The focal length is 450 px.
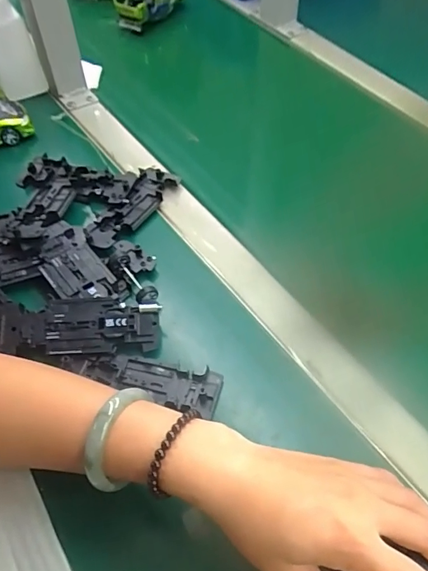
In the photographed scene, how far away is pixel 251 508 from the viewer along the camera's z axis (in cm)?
21.1

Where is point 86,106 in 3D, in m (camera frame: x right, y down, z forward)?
(-0.152, -0.203, 0.603)

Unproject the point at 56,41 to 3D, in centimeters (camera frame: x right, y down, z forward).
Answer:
(-25.2, -37.5, 83.3)

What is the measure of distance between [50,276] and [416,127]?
1.620 ft

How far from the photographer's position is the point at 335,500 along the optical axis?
21.3 centimetres

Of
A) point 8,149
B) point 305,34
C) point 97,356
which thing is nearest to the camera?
point 97,356

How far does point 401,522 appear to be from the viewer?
0.211m

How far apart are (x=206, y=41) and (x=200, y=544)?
0.730m

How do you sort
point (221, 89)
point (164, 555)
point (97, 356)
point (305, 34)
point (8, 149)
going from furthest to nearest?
point (221, 89) → point (305, 34) → point (8, 149) → point (97, 356) → point (164, 555)

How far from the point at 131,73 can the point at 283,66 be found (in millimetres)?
258

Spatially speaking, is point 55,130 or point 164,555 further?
point 55,130

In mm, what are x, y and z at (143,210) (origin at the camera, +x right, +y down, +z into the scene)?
(-69, -65, 475)

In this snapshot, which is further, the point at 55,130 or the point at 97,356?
the point at 55,130

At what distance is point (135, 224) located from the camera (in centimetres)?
46.3

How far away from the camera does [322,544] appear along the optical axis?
19.7 cm

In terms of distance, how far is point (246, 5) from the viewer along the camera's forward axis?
779 mm

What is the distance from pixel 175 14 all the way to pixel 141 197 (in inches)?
16.51

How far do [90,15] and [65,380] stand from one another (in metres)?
0.717

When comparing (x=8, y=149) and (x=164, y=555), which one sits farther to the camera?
(x=8, y=149)

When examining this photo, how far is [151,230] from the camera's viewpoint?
18.15 inches

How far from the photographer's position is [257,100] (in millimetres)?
832

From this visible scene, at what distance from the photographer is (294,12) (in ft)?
2.537

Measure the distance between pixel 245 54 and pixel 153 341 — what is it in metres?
0.592
